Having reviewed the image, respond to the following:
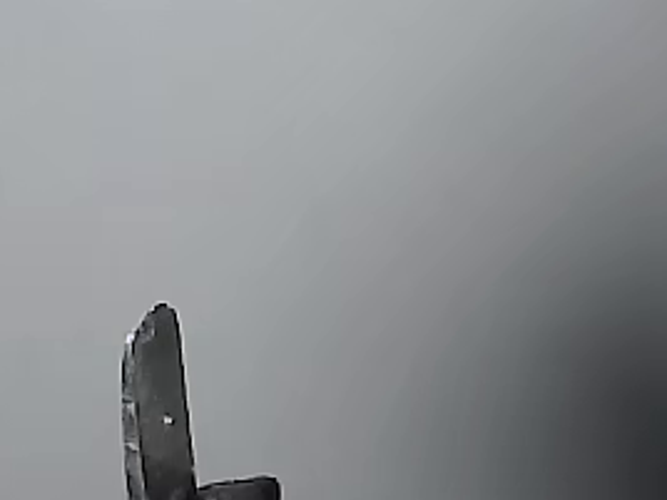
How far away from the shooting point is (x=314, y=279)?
0.590 ft

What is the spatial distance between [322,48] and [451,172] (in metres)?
0.018

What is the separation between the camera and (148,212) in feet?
0.597

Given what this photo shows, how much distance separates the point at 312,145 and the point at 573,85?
0.091 feet

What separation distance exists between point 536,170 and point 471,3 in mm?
18

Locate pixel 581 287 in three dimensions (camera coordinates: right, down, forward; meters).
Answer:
(0.025, 0.004, 0.170)

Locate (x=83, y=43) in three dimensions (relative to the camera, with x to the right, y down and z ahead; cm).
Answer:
(-2.6, -2.1, 17.3)

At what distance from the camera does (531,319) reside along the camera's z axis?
0.174 metres

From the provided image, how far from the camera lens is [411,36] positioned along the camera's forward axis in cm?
16.1

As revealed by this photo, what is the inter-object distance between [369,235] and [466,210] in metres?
0.011

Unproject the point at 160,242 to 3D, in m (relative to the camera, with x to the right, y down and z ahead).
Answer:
(-0.018, -0.001, 0.183)

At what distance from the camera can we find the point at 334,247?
177 millimetres

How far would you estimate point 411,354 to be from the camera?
0.181 m

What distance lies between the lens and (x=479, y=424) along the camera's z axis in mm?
183

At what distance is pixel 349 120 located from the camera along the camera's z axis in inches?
6.62

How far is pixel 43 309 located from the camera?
19.4 centimetres
